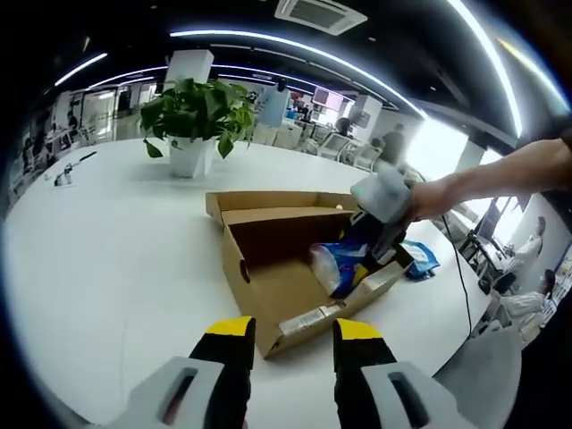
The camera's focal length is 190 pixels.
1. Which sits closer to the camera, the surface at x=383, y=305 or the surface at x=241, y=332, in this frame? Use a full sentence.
Between the surface at x=383, y=305 and the surface at x=241, y=332, the one closer to the camera is the surface at x=241, y=332.
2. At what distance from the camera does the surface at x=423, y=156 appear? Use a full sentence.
The surface at x=423, y=156 sits 364cm from the camera.
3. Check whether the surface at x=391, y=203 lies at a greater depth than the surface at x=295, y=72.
no
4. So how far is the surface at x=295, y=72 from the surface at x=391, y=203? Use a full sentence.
Measured in 3D, the distance from the surface at x=295, y=72 to the surface at x=391, y=203 is 587cm.
